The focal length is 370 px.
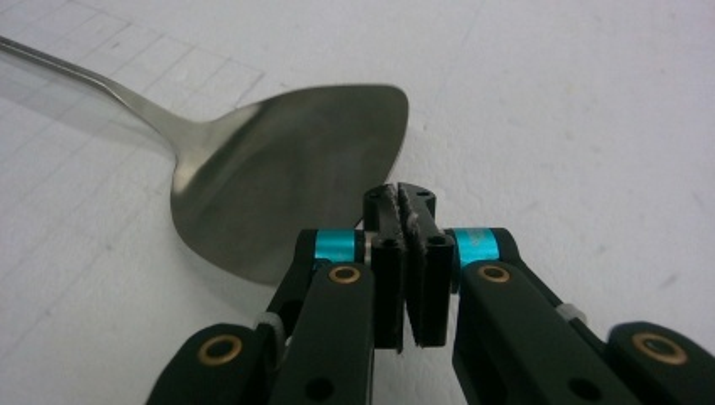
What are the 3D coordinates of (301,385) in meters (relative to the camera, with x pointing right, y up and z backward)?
(-0.007, -0.023, -0.046)

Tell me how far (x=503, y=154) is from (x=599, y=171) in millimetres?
39

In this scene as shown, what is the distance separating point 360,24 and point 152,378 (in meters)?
0.18

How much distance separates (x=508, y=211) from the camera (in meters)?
0.14

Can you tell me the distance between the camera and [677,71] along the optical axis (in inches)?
7.11

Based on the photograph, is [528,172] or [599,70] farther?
[599,70]

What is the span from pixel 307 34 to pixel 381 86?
0.05 metres

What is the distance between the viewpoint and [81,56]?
168 mm

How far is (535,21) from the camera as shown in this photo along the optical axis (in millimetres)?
197

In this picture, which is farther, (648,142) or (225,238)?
(648,142)

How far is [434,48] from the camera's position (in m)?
0.18

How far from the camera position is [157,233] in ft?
0.41

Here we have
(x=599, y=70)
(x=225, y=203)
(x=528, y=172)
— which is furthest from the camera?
(x=599, y=70)

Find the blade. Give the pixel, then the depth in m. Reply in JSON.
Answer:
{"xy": [289, 178], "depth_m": 0.132}

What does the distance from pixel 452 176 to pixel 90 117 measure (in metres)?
0.15

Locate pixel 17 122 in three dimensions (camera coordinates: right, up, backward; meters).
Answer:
(-0.136, 0.032, -0.146)

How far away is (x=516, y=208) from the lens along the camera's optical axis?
0.14 metres

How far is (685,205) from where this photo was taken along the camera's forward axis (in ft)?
0.46
